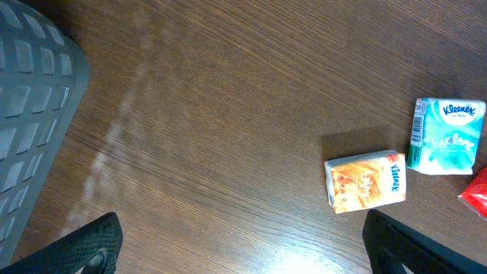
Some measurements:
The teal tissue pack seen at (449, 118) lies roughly 24.9cm from the fingertips.
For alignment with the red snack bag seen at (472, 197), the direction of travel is right.
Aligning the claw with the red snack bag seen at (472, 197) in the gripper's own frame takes 24.6cm to the right and 10.2cm down.
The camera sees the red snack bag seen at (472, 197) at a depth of 26.3cm.
